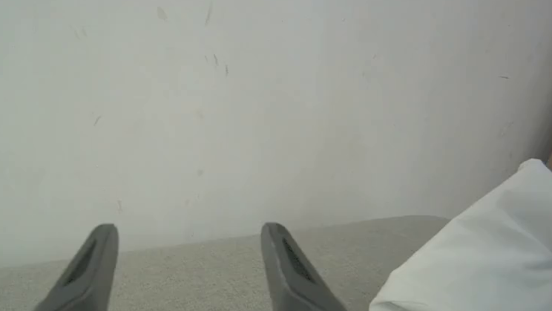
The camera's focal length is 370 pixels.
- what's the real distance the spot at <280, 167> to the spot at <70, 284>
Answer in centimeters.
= 56.1
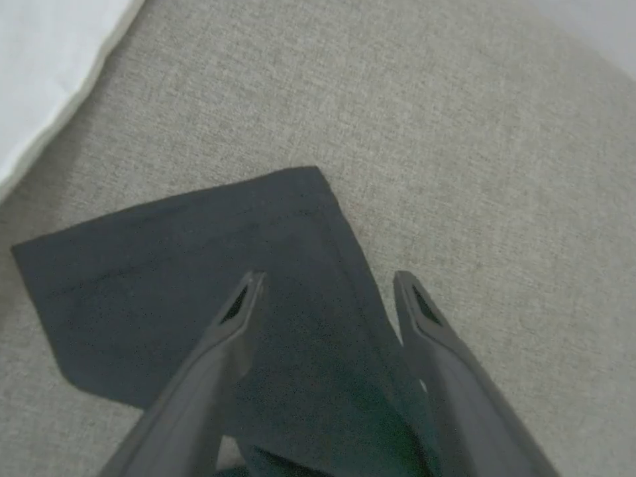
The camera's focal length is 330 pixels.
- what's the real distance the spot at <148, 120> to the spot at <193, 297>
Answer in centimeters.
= 6.8
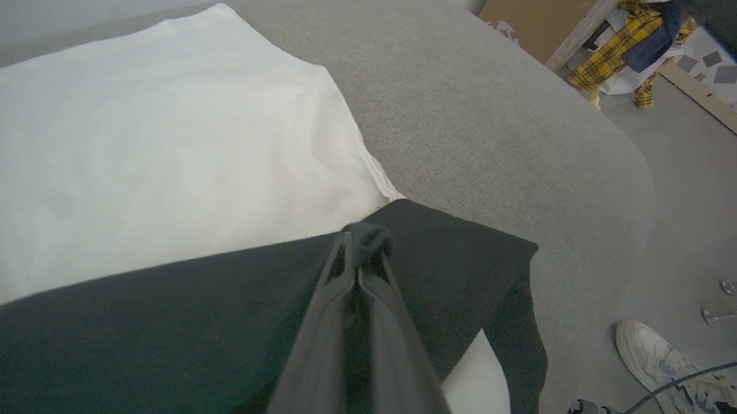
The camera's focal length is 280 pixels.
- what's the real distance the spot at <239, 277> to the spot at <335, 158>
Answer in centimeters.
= 9.6
